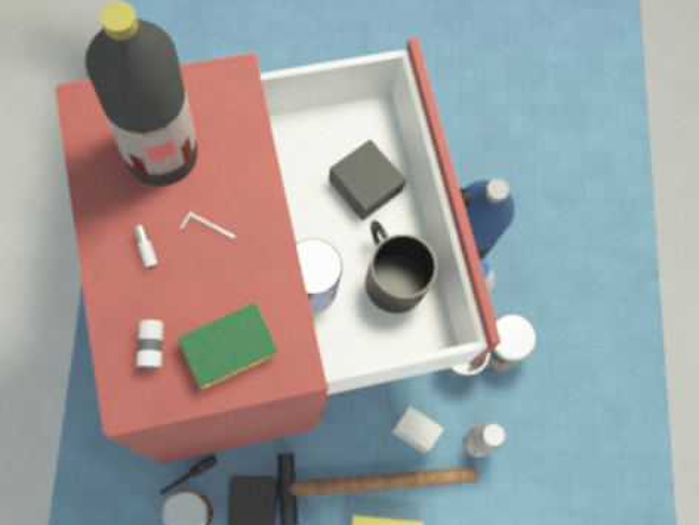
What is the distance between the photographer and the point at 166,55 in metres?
0.858

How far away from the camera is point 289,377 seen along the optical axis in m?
1.031

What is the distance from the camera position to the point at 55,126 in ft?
7.754

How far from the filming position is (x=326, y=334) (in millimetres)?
1201

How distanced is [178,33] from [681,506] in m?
1.611

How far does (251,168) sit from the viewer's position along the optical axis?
1097 millimetres

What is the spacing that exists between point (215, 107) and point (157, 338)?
0.983 feet

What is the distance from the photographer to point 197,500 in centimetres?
131.9

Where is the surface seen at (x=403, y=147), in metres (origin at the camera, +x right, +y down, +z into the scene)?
(0.077, -0.164, 1.283)

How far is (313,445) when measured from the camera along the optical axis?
147.2 centimetres

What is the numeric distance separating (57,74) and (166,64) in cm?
169.0

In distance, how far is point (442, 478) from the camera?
1448 millimetres

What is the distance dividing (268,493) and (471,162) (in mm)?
673

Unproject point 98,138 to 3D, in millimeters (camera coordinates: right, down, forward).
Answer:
(-305, -150, 1093)
